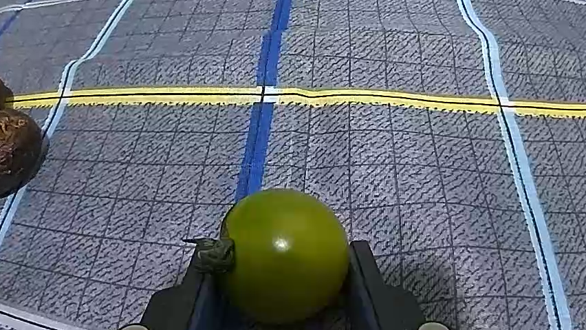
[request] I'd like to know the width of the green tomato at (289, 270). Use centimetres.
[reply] 2.8 centimetres
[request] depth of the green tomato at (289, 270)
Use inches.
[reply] 3.8 inches
